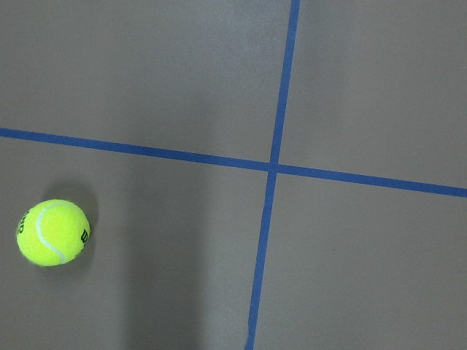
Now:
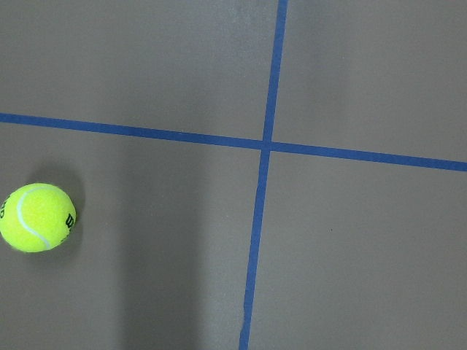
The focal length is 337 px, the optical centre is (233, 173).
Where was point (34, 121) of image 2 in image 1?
[52, 139]
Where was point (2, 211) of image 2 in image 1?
[21, 226]
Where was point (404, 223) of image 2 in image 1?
[404, 245]
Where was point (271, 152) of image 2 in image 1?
[278, 174]
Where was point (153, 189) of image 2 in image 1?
[164, 207]
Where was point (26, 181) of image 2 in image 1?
[43, 198]
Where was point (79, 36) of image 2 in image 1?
[98, 60]
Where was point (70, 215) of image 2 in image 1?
[85, 231]
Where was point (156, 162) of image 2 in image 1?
[167, 181]
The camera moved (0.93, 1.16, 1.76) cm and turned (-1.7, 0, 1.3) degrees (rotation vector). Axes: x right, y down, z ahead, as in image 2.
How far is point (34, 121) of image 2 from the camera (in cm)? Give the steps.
Match in image 1: (52, 139)
Lens distortion: small
Corrected for the turn = (52, 139) rotated by (1.7, 0, -1.3) degrees = (51, 133)
Parallax in x = 51 - 34 = 17 px
Pixels from centre = 51 - 233 = -182 px
Depth = (focal length * move right - pixels from centre * move ahead) / parallax = (337 * 0.93 - (-182) * 1.76) / 17 = (313.41 - (-320.32)) / 17 = 633.73 / 17 = 37.3 cm
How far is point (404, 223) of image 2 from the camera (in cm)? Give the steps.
Match in image 1: (404, 245)
Lens distortion: small
Corrected for the turn = (404, 245) rotated by (1.7, 0, -1.3) degrees = (404, 231)
Parallax in y = 231 - 223 = 8 px, too small to triangulate
Estimated depth: about 36.9 cm
